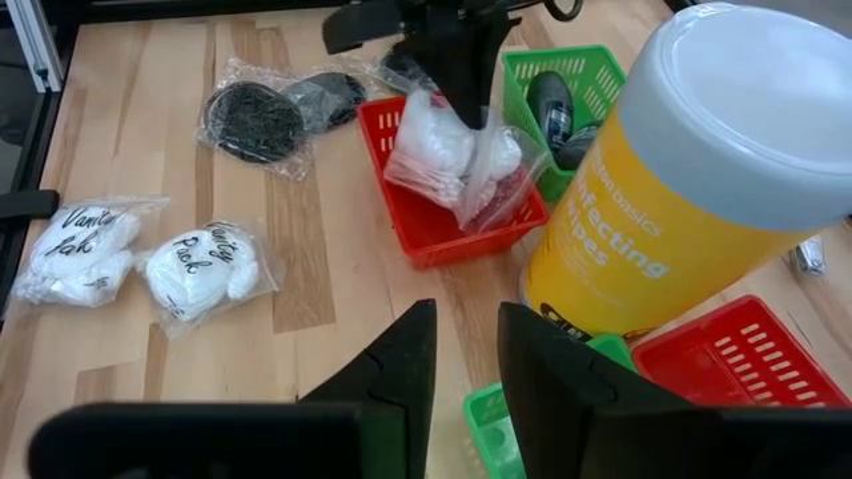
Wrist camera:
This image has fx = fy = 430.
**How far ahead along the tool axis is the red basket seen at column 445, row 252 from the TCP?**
7.7 in

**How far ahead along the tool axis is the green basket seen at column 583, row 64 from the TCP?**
14.8 in

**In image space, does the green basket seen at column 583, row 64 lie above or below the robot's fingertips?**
Above

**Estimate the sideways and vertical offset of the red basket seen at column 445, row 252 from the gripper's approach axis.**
Right: 0.1 in, down: 2.5 in

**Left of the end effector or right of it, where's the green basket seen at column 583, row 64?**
Right

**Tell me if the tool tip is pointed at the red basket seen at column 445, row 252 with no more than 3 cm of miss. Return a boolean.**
False

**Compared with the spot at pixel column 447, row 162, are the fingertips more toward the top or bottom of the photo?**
Bottom

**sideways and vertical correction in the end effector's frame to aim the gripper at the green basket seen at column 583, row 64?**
Right: 5.8 in, up: 2.8 in

